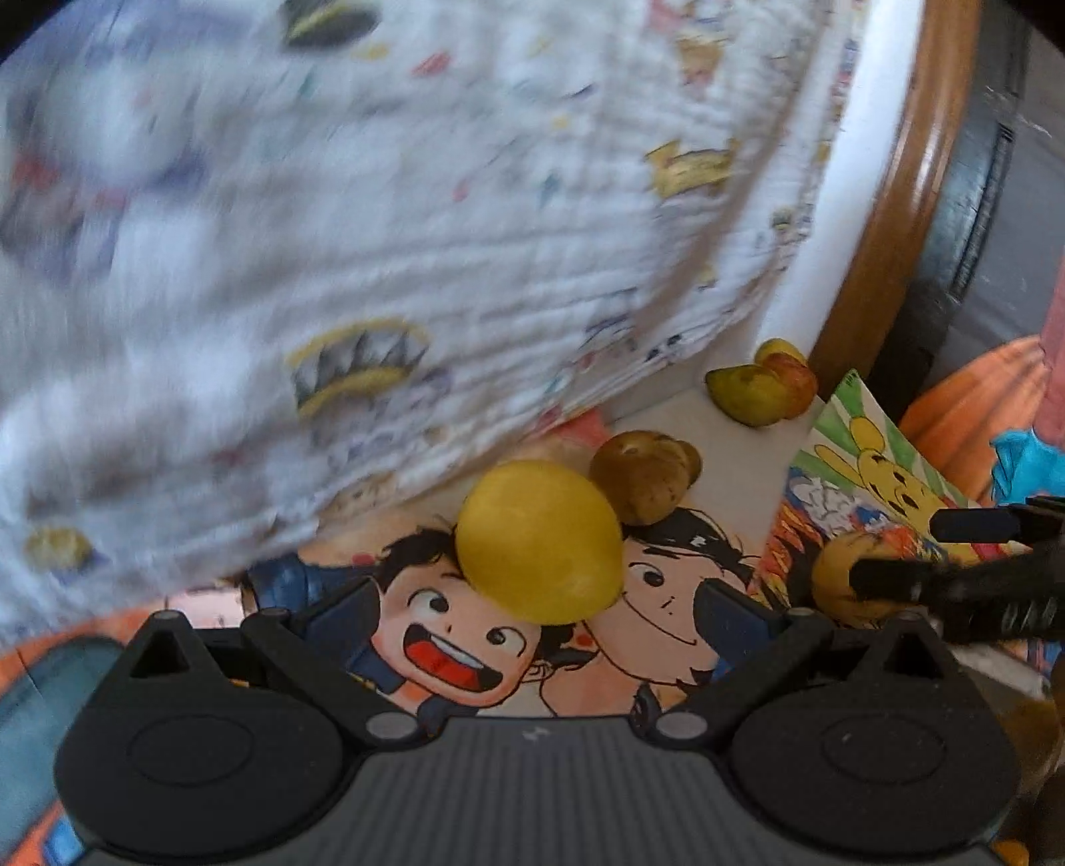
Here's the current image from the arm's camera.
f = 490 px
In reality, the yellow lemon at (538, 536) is 0.055 m wide.
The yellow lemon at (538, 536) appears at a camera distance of 0.151 m.
